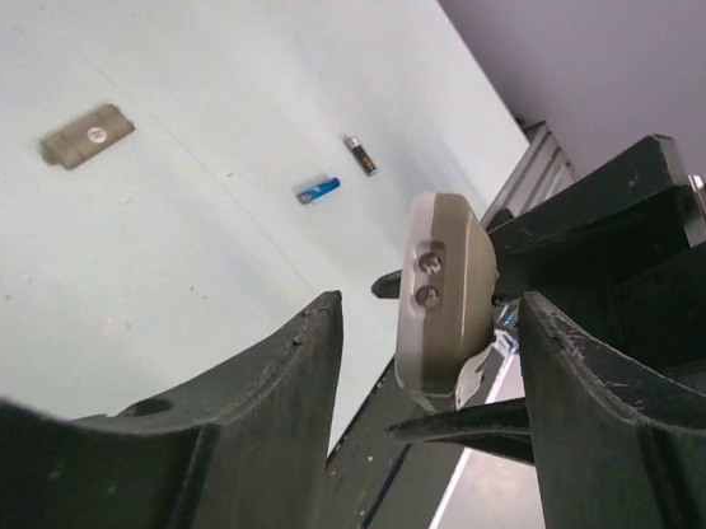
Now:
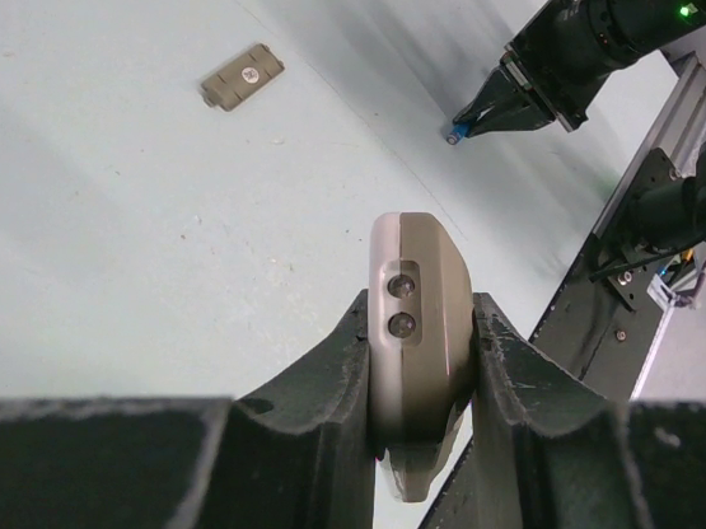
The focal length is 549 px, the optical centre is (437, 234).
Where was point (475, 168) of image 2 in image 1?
[328, 227]
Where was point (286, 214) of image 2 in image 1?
[127, 273]
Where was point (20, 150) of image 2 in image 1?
out of view
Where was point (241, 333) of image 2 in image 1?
[67, 395]
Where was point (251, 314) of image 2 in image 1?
[80, 375]
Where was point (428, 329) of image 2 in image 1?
moved
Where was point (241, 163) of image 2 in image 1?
[80, 222]
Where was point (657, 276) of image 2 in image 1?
[499, 326]
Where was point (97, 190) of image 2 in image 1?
out of view
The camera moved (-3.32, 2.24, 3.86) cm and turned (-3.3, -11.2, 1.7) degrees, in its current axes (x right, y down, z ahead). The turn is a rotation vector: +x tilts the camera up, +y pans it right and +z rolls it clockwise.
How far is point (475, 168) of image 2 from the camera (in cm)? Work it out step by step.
Match in image 1: (328, 227)
Lens distortion: small
Corrected for the turn = (328, 227) rotated by (3.3, 11.2, -1.7) degrees = (436, 197)
Disparity in x = 436 - 475 = -39 px
Pixels from centre = 436 - 437 = -1 px
Depth = (focal length * move right - pixels from centre * move ahead) / disparity = (549 * (-3.32) - (-1) * 3.86) / (-39) = (-1822.68 - (-3.86)) / (-39) = -1818.82 / (-39) = 46.6 cm
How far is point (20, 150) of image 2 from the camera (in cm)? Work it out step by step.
Match in image 1: out of view, so can't triangulate
Estimated depth ≈ 28.4 cm
